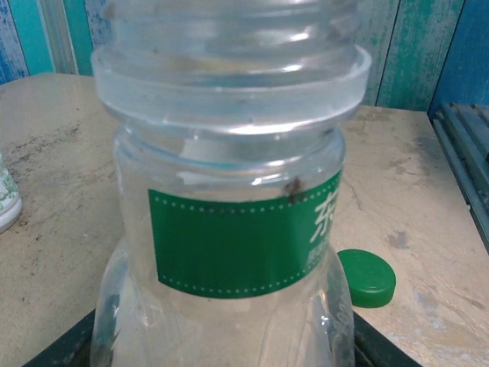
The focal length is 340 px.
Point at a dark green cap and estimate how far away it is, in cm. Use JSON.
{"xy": [370, 277], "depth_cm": 20.3}
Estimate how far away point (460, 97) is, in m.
0.527
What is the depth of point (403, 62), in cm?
52.8
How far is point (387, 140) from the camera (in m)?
0.406
